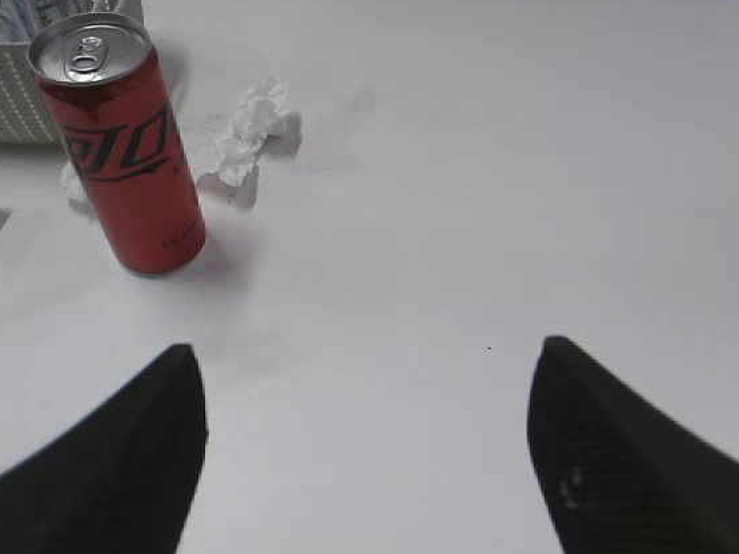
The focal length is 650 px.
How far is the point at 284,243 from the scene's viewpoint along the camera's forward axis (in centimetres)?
40.4

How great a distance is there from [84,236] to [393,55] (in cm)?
27.4

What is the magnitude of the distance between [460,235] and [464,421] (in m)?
0.125

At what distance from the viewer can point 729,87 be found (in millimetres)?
505

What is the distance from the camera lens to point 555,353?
11.1 cm

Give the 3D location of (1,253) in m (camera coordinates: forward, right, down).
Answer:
(0.394, -0.218, -0.014)

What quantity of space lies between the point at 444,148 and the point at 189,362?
372 mm

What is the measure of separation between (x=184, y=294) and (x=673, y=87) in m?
0.397

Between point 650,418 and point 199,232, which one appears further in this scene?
point 199,232

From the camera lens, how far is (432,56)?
52.2 cm

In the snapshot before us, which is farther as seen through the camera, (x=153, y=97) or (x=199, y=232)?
(x=199, y=232)

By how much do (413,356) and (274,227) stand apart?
12.4cm

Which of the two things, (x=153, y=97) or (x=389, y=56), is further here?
(x=389, y=56)

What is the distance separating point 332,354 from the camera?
0.357 metres

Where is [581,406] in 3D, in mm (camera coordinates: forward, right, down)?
(97, 31, 19)

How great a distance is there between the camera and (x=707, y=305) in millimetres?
381

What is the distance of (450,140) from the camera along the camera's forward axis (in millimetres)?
463

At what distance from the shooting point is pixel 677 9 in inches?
22.42

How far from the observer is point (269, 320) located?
37.0 cm

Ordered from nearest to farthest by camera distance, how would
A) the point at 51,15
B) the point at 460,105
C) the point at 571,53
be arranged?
1. the point at 51,15
2. the point at 460,105
3. the point at 571,53

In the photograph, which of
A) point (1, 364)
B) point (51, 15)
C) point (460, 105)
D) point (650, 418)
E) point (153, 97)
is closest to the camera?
point (650, 418)

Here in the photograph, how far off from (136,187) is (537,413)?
10.46 inches

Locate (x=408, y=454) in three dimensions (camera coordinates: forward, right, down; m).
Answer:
(0.324, 0.019, 0.087)
